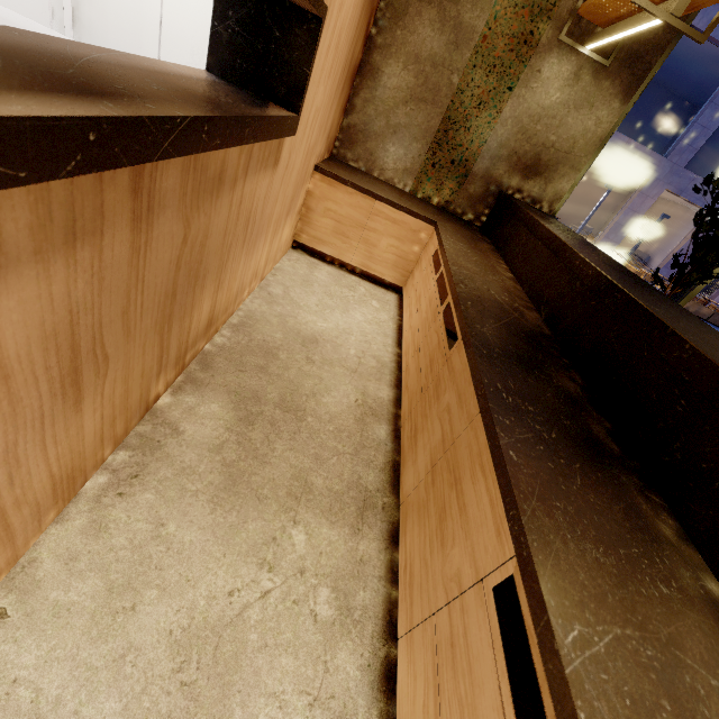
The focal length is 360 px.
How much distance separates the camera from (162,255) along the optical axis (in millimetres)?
1187

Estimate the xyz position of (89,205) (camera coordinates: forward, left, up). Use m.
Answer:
(0.79, 0.60, 0.34)

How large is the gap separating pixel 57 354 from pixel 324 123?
2.71 meters

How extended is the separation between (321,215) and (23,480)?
298cm

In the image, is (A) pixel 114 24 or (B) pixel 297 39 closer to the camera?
(B) pixel 297 39

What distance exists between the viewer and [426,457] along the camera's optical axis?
60.7 inches

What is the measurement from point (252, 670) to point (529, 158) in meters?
4.39

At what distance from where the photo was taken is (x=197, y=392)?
1786 millimetres

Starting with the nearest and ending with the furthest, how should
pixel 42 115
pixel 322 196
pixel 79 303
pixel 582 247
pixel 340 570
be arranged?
pixel 42 115 → pixel 79 303 → pixel 340 570 → pixel 582 247 → pixel 322 196

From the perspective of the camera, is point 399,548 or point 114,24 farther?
point 114,24

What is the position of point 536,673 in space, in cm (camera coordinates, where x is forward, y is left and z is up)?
(69, -34, -60)

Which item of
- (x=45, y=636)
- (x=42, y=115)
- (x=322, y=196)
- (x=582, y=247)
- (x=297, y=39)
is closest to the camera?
(x=42, y=115)

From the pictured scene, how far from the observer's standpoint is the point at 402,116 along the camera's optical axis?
11.6 feet

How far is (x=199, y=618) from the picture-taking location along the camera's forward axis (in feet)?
3.69

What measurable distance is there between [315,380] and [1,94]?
5.74ft

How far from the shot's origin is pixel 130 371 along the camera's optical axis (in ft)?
4.23

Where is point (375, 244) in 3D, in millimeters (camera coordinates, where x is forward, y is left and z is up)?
(3449, -156, 1105)

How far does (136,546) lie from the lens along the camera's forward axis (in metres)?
1.21

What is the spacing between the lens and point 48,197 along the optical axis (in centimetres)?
69

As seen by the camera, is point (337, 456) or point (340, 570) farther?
point (337, 456)

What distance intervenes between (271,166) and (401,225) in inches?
64.6

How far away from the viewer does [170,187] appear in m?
1.07

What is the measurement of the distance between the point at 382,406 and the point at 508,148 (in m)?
3.05
